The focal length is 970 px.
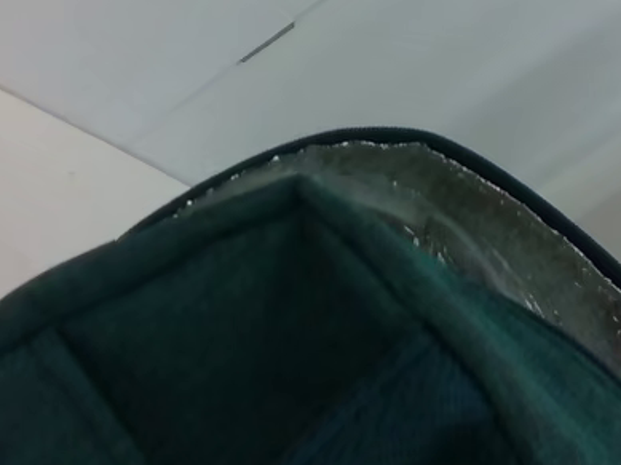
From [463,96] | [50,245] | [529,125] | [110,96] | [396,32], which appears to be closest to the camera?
[50,245]

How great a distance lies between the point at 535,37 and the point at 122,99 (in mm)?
414

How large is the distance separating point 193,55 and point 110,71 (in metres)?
0.055

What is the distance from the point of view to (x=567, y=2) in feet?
2.727

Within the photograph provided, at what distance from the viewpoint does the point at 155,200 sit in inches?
27.04

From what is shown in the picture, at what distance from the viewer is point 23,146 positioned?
21.19 inches

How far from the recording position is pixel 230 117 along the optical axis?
709mm

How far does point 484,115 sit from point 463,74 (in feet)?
0.408

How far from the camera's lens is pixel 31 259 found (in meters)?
0.472

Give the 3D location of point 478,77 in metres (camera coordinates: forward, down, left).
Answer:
(0.876, -0.141, -0.153)

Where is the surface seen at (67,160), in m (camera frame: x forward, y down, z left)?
(0.584, -0.043, 0.143)

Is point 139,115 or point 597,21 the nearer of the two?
point 139,115

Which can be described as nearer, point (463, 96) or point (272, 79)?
point (272, 79)

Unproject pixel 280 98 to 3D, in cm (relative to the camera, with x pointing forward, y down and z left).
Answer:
(72.2, -10.0, 2.3)

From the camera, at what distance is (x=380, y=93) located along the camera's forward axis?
0.802 meters

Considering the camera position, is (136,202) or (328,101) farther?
(328,101)

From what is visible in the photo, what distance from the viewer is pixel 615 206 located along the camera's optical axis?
5.331 ft

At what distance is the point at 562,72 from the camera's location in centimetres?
97.7

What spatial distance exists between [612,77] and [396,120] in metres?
0.341

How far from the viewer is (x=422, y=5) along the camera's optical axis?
70.3 cm

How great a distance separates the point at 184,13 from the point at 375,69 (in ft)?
0.738

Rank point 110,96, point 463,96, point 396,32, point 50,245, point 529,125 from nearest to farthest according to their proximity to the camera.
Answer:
point 50,245 < point 110,96 < point 396,32 < point 463,96 < point 529,125
